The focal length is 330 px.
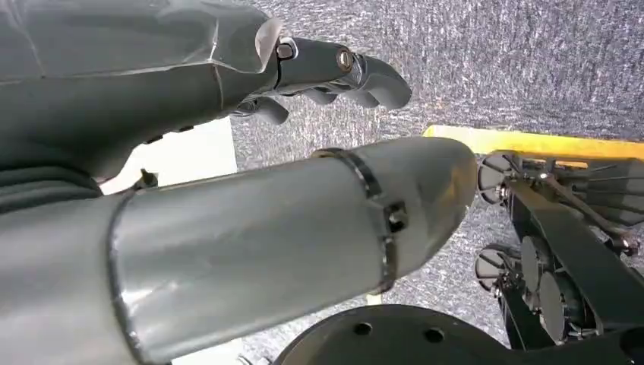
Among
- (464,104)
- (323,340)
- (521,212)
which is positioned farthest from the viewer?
(464,104)

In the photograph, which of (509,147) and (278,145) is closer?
(509,147)

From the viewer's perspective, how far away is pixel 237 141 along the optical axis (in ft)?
3.533

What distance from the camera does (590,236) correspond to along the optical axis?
297mm

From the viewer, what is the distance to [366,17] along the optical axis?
65.4cm

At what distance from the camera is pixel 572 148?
0.482m

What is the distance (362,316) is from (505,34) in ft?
1.715

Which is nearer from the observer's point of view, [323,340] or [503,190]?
[323,340]

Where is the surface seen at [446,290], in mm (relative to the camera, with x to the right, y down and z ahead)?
(272, 229, 710)

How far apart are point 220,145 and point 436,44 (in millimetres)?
726

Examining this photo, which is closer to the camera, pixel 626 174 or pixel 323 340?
pixel 323 340

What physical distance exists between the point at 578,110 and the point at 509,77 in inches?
4.16

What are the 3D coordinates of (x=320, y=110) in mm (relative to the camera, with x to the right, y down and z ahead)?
(0, -180, 804)

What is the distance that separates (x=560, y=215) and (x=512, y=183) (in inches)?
5.66

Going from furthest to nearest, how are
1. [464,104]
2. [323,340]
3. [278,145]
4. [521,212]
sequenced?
[278,145] > [464,104] > [521,212] > [323,340]

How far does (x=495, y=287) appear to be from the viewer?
1.811 feet

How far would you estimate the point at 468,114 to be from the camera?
0.572 m

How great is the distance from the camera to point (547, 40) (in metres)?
0.470

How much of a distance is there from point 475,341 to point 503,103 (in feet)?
1.618

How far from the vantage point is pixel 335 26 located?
0.708 meters

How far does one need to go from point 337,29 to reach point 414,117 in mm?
258

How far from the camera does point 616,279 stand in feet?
0.799

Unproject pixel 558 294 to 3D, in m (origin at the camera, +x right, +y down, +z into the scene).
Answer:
(0.188, 0.087, 0.258)
